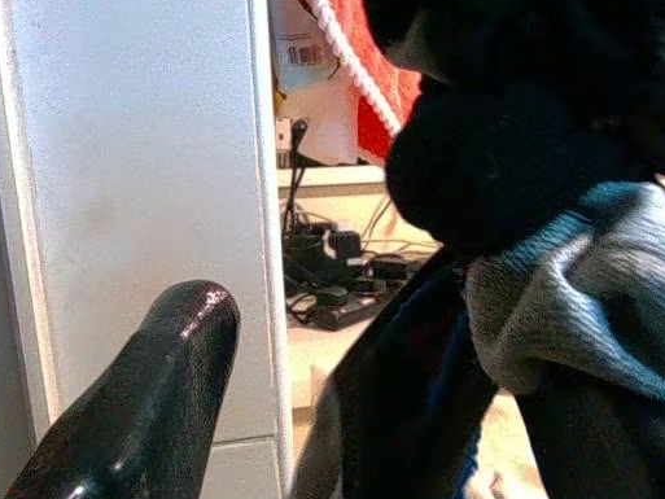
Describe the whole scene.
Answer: Dark and grey fabric items fill the right side of the view, while a pale panel stands on the left with a shiny black gripper finger in front of it. In the gap between them, black cables and adapters lie tangled on a light surface, with something red and a white braided cord above.
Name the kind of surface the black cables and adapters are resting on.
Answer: A light, cream-coloured surface.
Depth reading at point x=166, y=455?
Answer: about 0.064 m
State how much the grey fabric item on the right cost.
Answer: Can't tell from the photo.
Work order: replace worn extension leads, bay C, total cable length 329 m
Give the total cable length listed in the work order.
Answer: 329 m
